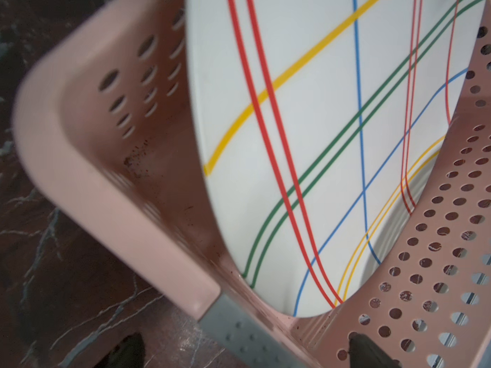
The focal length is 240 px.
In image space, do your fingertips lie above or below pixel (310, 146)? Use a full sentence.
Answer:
The fingertips appear below pixel (310, 146) in the frame.
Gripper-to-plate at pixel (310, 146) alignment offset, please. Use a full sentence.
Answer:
The horizontal and vertical correction to target the plate is 2.7cm to the right and 6.6cm up.
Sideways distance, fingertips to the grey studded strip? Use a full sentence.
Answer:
Centering the tool tip on the grey studded strip calls for a sideways translation of 0.9cm to the right.
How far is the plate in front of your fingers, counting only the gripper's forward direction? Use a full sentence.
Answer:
Moving straight along its axis, the tool tip reaches the level of the plate after 3.7cm.
